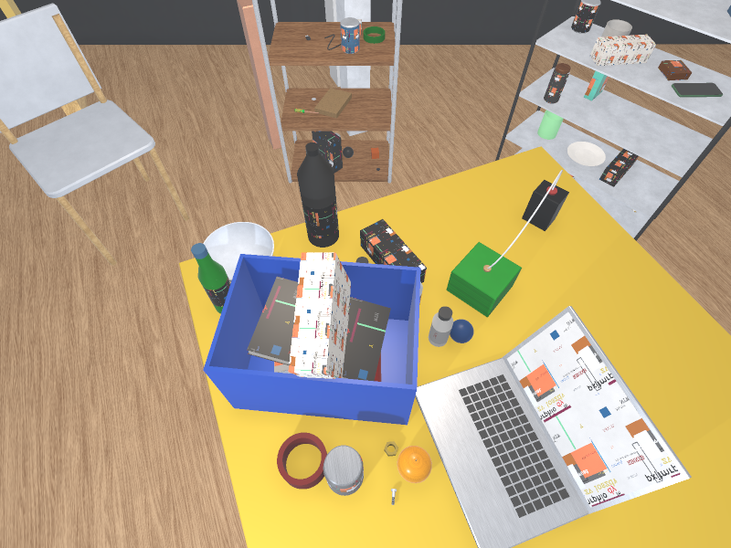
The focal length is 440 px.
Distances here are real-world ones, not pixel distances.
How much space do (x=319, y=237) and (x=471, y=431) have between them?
0.607m

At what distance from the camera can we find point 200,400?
5.372 ft

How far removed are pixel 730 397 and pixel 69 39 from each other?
237.7 cm

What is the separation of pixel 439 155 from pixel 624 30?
963mm

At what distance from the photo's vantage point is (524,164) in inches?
55.07

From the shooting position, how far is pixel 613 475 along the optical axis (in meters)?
0.802

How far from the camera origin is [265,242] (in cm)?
119.1

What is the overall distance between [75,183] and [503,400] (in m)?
1.657

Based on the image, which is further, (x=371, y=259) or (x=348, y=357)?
(x=371, y=259)

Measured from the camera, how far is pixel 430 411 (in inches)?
37.30

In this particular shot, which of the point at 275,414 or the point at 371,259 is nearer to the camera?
the point at 275,414

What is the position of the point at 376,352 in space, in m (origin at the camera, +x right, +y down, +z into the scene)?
(0.021, 0.154, 0.868)

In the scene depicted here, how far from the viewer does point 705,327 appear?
107.2cm

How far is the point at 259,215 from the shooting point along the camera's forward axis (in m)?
2.155

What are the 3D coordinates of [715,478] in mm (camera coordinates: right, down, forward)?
(701, 410, 882)

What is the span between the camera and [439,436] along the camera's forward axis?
0.918m

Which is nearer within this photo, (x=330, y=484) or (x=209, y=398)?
(x=330, y=484)
